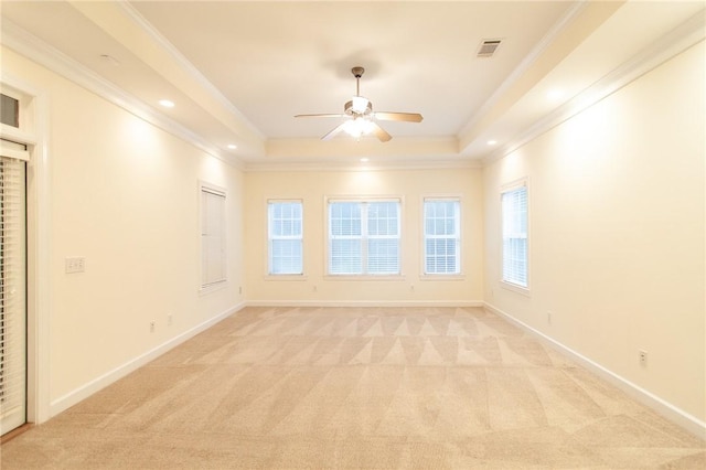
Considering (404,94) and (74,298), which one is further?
(404,94)

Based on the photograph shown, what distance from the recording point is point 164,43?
3.08 metres

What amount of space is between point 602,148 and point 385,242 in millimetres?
4105

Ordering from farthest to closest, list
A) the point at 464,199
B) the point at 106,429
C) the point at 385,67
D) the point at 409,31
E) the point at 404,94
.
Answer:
1. the point at 464,199
2. the point at 404,94
3. the point at 385,67
4. the point at 409,31
5. the point at 106,429

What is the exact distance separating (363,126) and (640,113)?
2.30m

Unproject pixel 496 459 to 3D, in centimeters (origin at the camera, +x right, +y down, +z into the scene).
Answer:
(86, 134, 214)

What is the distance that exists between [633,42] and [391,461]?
130 inches

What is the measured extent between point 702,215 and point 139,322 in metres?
4.82

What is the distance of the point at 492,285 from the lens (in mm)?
6254

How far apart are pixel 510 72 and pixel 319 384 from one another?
3.68 meters

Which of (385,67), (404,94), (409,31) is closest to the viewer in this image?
(409,31)

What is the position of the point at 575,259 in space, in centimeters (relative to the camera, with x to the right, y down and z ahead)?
(234, 26, 375)

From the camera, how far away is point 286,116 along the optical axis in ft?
16.8

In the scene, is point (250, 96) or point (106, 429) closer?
point (106, 429)

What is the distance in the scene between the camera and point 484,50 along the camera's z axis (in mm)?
3283

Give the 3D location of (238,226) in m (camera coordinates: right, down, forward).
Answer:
(-2.12, -0.15, 6.61)

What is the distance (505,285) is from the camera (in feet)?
18.5

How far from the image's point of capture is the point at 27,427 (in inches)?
97.9

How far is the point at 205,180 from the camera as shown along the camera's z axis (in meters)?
5.25

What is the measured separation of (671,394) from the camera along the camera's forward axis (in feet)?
8.39

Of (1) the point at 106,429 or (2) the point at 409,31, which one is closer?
(1) the point at 106,429

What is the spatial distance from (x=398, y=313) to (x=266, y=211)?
317 cm

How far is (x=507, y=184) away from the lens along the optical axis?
18.0 feet
